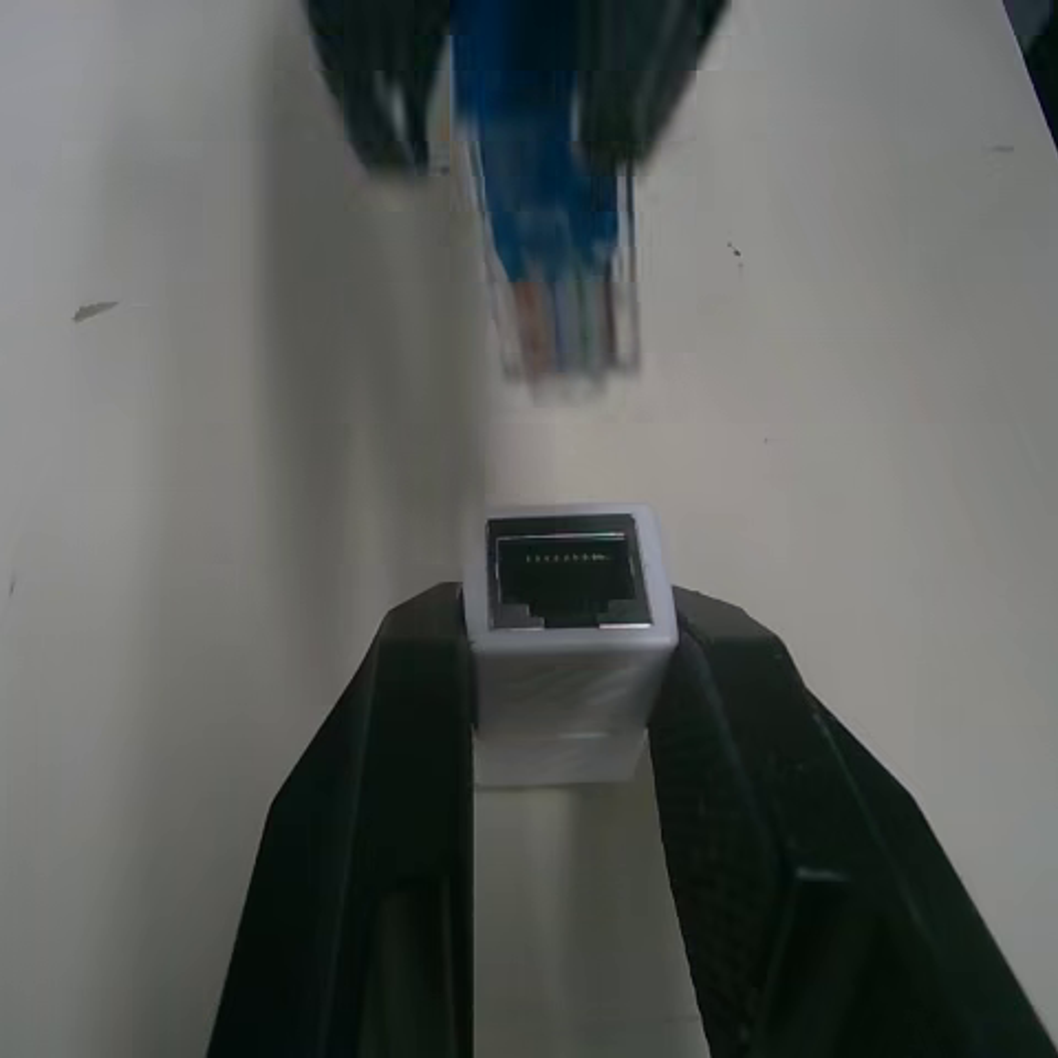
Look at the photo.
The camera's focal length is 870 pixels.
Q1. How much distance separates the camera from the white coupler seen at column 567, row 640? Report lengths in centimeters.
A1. about 8.1 centimeters

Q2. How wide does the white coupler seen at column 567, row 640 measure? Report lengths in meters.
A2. about 0.019 meters

